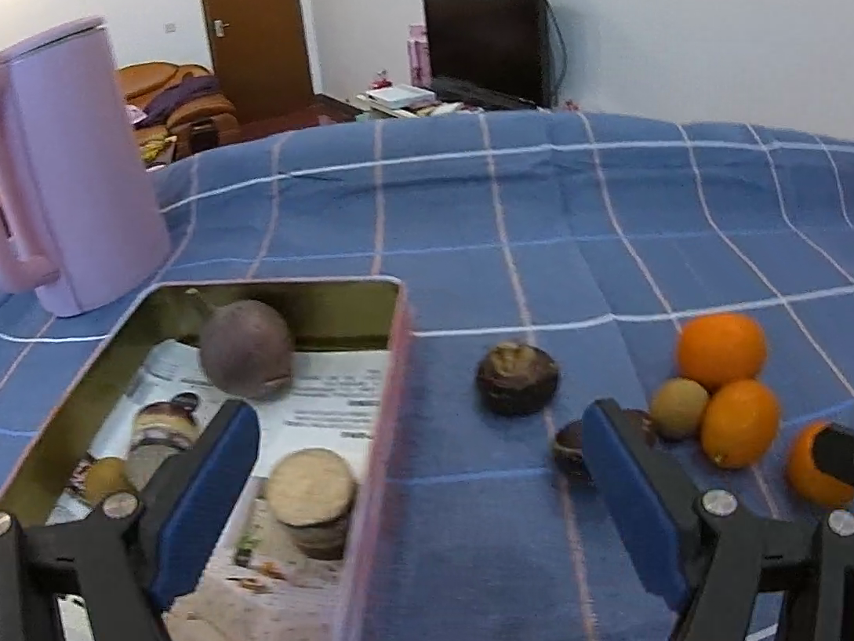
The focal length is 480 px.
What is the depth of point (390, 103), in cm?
204.7
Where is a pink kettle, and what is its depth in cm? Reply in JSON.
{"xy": [54, 196], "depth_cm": 26.7}
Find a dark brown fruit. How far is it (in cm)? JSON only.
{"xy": [516, 376], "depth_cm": 20.4}
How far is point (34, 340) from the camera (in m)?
0.282
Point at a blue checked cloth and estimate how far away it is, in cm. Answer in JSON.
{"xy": [516, 635], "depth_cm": 12.4}
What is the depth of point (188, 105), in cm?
288.3
